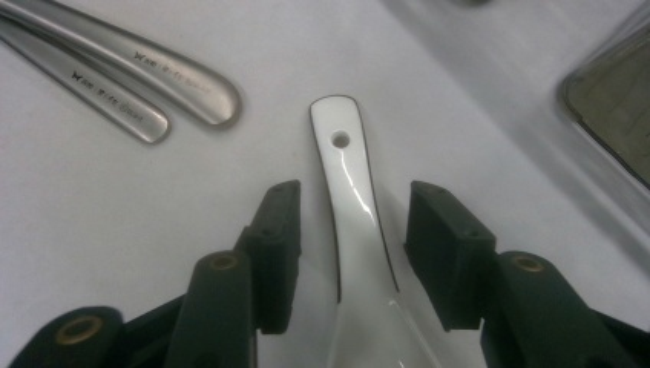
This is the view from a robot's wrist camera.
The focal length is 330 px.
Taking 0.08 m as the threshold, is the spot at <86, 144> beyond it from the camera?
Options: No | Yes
Yes

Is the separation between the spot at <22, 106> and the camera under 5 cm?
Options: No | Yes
No

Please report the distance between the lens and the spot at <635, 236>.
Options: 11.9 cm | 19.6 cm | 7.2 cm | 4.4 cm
11.9 cm

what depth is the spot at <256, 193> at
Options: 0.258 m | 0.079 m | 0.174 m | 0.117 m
0.117 m

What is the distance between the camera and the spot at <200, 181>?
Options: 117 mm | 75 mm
117 mm

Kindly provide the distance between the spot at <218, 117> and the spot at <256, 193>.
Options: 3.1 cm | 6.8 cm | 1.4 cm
3.1 cm

